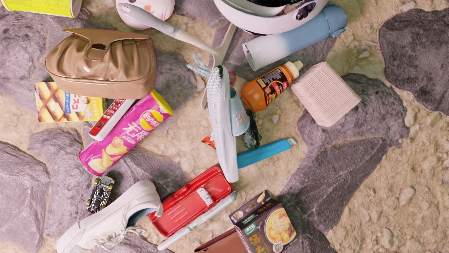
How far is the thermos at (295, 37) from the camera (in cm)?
68.2
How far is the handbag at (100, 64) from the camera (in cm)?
64.1
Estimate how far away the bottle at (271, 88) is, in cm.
69.8
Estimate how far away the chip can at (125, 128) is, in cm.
68.9
